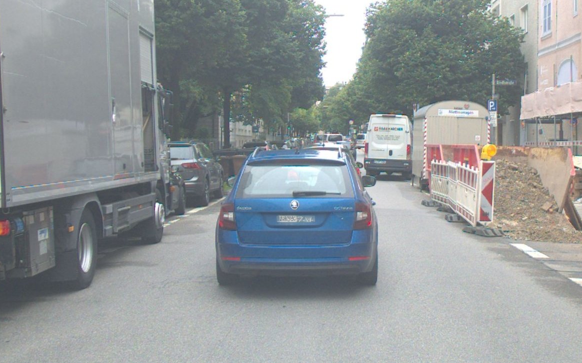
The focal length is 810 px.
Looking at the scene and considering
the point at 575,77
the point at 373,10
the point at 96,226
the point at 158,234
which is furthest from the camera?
the point at 373,10

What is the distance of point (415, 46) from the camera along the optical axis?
3830 centimetres

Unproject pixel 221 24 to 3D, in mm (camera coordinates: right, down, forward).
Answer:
(-2005, -4317, 23179)

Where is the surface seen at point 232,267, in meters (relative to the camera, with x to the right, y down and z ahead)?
(-0.57, 0.80, 7.94)

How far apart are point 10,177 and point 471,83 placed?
112ft

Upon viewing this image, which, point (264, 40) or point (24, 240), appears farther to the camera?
point (264, 40)

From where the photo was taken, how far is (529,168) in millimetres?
17574

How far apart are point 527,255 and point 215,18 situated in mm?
13704

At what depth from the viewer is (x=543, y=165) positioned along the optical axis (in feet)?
56.2

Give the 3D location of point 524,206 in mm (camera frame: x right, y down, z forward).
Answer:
(4520, 475, 15477)

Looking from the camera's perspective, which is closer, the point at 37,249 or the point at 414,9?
the point at 37,249

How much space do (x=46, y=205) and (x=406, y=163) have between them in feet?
85.5

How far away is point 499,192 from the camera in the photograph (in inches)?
629

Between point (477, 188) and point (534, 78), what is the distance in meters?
26.8

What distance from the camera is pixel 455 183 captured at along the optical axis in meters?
17.6

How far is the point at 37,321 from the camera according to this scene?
279 inches

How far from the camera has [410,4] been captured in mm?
38665

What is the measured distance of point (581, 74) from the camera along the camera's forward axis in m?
27.0

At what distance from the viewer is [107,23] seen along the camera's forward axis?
9595 millimetres

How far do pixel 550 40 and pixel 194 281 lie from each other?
25346 millimetres

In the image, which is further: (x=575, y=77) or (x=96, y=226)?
(x=575, y=77)

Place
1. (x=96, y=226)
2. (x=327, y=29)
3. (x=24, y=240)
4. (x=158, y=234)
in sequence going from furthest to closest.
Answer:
1. (x=327, y=29)
2. (x=158, y=234)
3. (x=96, y=226)
4. (x=24, y=240)

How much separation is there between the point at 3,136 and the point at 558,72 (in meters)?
26.6
